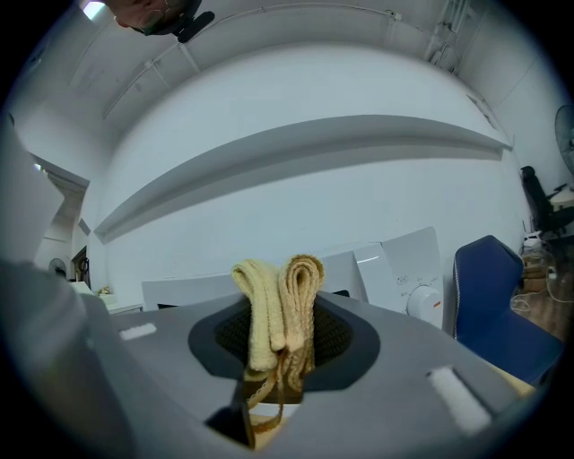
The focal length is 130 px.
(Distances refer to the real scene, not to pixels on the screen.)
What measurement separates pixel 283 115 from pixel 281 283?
65.7cm

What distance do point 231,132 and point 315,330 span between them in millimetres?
703

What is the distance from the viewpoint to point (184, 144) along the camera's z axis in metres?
0.54

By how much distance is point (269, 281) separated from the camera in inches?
3.41

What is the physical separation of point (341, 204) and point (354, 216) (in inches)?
2.98

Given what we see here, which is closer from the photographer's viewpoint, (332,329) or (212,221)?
(332,329)

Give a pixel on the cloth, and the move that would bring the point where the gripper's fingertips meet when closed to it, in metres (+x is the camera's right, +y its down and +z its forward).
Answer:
(275, 301), offset (0.000, -0.005, -0.028)

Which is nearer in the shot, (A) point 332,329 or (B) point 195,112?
(A) point 332,329

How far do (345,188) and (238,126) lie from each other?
0.56 m

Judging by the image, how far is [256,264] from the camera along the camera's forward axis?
0.311ft

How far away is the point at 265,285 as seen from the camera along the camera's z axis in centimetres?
8.4

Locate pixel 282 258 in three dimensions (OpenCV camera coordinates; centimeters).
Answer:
(-2.2, 13.7, 54.7)

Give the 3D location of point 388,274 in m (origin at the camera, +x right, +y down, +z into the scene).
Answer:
(0.099, 0.048, 0.110)

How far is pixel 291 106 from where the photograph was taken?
0.50 m

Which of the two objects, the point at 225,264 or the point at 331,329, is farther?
the point at 225,264

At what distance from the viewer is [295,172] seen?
2.011 feet

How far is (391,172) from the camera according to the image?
21.56 inches

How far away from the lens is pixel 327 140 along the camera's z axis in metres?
0.60
